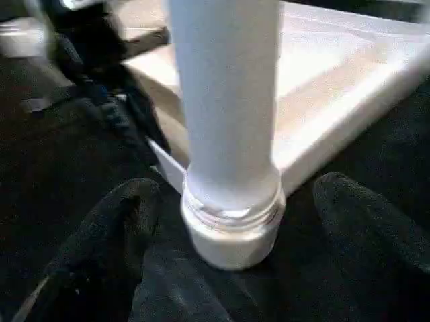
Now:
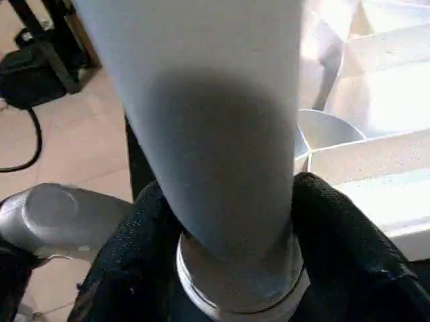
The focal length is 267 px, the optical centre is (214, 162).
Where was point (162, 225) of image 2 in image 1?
on the gripper
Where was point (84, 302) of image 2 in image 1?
on the gripper
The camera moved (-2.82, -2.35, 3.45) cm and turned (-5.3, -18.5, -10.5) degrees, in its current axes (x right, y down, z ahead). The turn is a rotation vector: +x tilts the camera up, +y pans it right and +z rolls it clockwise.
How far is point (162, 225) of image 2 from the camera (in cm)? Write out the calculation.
Same point in image 1: it moves with the camera, so can't triangulate
Depth ≈ 7.9 cm
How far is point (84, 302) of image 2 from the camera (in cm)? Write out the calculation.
Same point in image 1: it moves with the camera, so can't triangulate
Depth ≈ 6.0 cm
